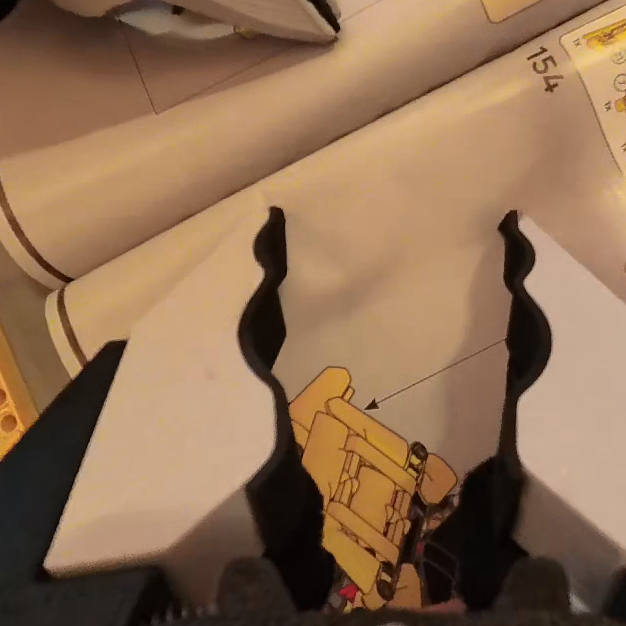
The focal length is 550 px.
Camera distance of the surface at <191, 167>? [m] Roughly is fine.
0.15 metres
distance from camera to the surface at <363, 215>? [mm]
146 millimetres
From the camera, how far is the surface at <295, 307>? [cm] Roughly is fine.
15 centimetres
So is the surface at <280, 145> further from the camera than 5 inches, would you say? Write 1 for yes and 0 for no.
1
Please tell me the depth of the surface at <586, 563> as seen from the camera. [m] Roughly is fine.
0.06 metres
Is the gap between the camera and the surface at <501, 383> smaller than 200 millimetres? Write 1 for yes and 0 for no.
1
